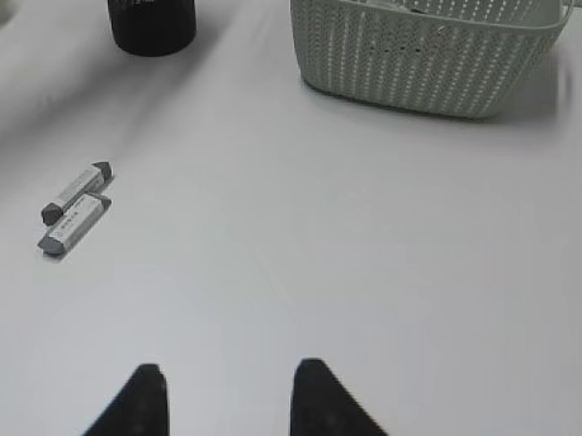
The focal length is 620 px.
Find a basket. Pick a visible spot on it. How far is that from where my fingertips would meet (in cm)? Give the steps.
Where the fingertips would meet: at (232, 410), depth ≈ 12.1 cm
Basket: at (452, 57), depth ≈ 43.2 cm
Ahead = object depth − fingertip depth = 43.2 − 12.1 = 31.1 cm
Right of the fingertips ≈ 14.9 cm
Down from the fingertips ≈ -17.9 cm
Total distance = √(ahead² + right² + down²) = √(31.1² + 14.9² + (-17.9)²) = 38.9 cm
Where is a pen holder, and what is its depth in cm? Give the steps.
Position in the image: (150, 28)
Edges: (112, 28), (195, 28)
Span in pixels = 195 − 112 = 83 px
Physical span ≈ 7.1 cm
Depth = focal length × physical span ÷ span in pixels = 620 × 7.1 ÷ 83 = 53.0 cm
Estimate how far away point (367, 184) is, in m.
0.44
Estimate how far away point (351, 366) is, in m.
0.35
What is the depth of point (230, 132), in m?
0.47
